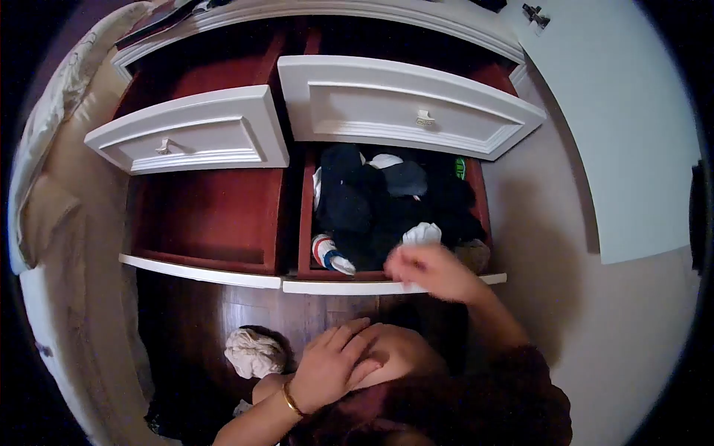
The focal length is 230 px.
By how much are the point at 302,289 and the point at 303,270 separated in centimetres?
4.5

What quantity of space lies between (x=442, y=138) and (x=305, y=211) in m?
0.31

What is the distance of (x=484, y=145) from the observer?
0.41m

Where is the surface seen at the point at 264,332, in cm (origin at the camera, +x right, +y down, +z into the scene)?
(-27.4, 33.5, 57.3)

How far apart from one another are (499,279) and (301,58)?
523mm

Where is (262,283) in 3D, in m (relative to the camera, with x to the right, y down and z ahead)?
(-0.168, 0.115, 0.365)

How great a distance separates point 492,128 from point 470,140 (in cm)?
5.7

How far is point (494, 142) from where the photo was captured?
39.3cm

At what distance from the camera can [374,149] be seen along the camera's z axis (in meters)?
0.49

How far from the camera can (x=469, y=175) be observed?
520mm

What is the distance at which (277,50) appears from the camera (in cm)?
28.0

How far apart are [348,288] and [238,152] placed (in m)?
0.30

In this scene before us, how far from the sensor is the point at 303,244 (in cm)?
41.8

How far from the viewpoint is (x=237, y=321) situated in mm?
594

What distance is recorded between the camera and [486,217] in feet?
1.58

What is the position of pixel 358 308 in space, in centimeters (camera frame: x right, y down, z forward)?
(0.1, 26.4, 63.8)

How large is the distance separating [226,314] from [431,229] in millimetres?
649

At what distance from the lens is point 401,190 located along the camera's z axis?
1.539 feet
